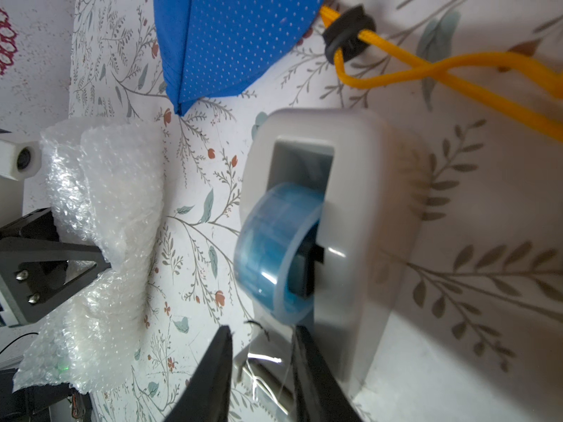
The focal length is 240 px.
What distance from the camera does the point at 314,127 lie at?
7.3 cm

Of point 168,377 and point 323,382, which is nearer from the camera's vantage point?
point 323,382

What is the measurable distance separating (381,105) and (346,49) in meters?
0.029

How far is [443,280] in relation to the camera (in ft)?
0.320

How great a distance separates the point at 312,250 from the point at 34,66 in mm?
709

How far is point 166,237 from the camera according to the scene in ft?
0.740

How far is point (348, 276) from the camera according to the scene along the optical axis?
0.234ft

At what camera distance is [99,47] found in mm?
337

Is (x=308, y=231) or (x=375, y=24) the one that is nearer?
(x=308, y=231)

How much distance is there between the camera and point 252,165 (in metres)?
0.088

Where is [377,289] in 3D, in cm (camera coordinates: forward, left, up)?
(8.3, -3.2, -2.5)

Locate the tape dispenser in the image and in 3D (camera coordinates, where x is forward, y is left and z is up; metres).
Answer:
(347, 219), at (0.067, -0.018, -0.002)

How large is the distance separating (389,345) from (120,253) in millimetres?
199

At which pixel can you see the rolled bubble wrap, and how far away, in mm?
[109, 204], 160 mm

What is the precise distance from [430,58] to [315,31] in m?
0.060

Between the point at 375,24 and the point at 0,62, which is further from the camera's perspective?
the point at 0,62

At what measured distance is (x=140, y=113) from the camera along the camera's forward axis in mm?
257

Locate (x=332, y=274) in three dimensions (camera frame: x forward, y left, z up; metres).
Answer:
(0.074, -0.015, -0.018)

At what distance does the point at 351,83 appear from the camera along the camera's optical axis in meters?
0.102
